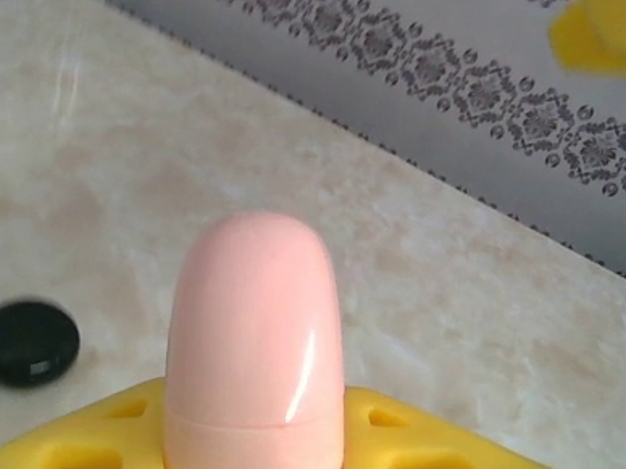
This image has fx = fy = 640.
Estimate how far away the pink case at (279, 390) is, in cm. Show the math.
True size ≈ 1.9 cm
Opposite edges: (165, 390), (344, 390)
Size in pixels = 344 - 165 = 179 px
Distance from the camera = focal length · true size / size in pixels = 640 · 1.9 / 179 = 6.8 cm
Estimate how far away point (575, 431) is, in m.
0.395
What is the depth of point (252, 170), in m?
0.520
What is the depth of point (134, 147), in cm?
49.3
